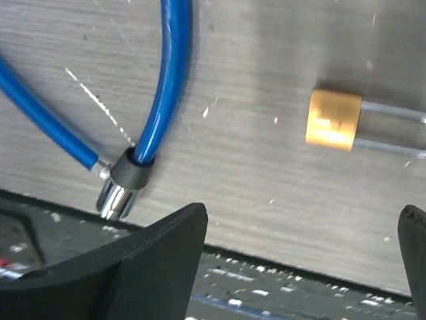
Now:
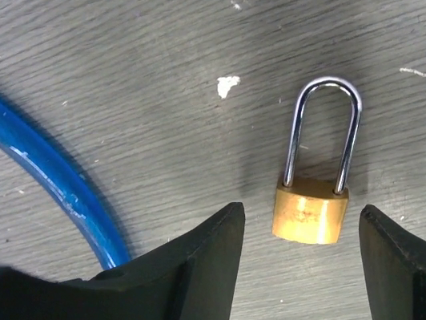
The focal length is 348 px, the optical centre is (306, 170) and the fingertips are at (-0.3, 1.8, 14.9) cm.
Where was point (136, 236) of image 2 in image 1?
[192, 85]
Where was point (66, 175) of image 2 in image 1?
[180, 4]
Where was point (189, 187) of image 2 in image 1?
[264, 58]
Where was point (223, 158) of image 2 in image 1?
[307, 47]
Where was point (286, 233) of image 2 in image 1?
[312, 136]
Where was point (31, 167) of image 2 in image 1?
out of view
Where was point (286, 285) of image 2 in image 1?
[284, 186]
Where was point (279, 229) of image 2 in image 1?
[309, 130]
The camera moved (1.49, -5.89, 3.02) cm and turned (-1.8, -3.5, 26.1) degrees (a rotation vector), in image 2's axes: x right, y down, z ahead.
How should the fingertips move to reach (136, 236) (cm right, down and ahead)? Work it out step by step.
In image 1: (192, 85)
Lens distortion: small
Corrected for the turn = (192, 85) rotated by (1.8, 3.5, -26.1) degrees = (186, 129)
Shift in y = 129 - 236 = -107 px
Pixels from centre = 129 - 170 = -41 px
Depth = (focal length * move down - pixels from centre * move ahead) / shift = (348 * (-5.89) - (-41) * 3.02) / (-107) = (-2049.72 - (-123.82)) / (-107) = -1925.9 / (-107) = 18.0 cm
Right of the camera = (x - centre x) * depth / focal length = (136 - 306) * 18.0 / 348 = -8.8 cm
Down from the camera = (y - centre y) * depth / focal length = (236 - 170) * 18.0 / 348 = 3.4 cm
From the fingertips = (right, down, depth) - fingertips = (-8.8, 3.4, 18.0) - (-0.3, 1.8, 14.9) = (-8.5, 1.6, 3.1) cm
Between the fingers? no
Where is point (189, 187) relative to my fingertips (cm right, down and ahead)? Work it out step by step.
In image 1: (264, 58)
Lens distortion: small
Corrected for the turn = (264, 58) rotated by (1.8, 3.5, -26.1) degrees = (237, 73)
Shift in y = 73 - 187 = -114 px
Pixels from centre = 73 - 170 = -97 px
Depth = (focal length * move down - pixels from centre * move ahead) / shift = (348 * (-5.89) - (-97) * 3.02) / (-114) = (-2049.72 - (-292.94)) / (-114) = -1756.78 / (-114) = 15.4 cm
Right of the camera = (x - centre x) * depth / focal length = (189 - 306) * 15.4 / 348 = -5.2 cm
Down from the camera = (y - centre y) * depth / focal length = (187 - 170) * 15.4 / 348 = 0.8 cm
From the fingertips = (right, down, depth) - fingertips = (-5.2, 0.8, 15.4) - (-0.3, 1.8, 14.9) = (-4.9, -1.0, 0.5) cm
Between the fingers? maybe
